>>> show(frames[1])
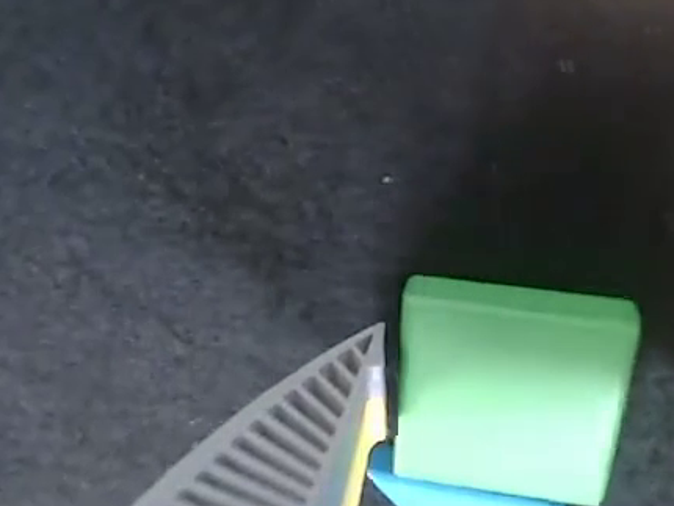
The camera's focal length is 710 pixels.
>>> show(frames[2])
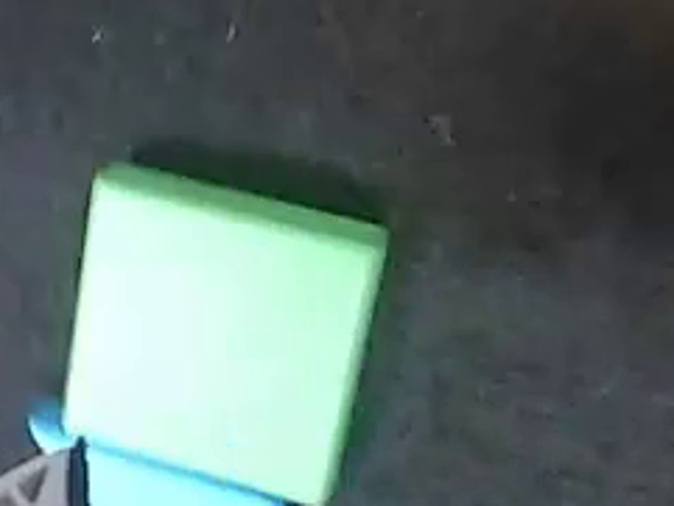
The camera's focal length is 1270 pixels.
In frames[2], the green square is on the left.
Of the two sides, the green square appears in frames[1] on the right.
